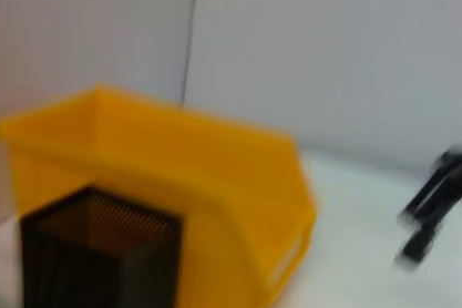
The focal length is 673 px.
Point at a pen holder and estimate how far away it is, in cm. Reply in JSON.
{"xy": [101, 289], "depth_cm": 37.5}
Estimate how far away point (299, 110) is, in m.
0.867
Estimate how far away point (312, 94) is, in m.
0.854
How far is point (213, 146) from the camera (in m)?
0.564
